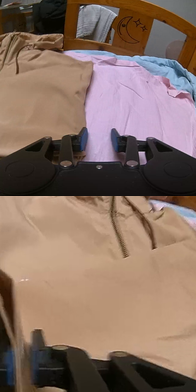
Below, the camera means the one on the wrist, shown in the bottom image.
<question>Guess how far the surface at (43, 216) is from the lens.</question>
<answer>25.8 cm</answer>
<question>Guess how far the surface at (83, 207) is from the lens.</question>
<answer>31.1 cm</answer>
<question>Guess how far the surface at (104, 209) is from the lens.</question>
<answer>33.0 cm</answer>
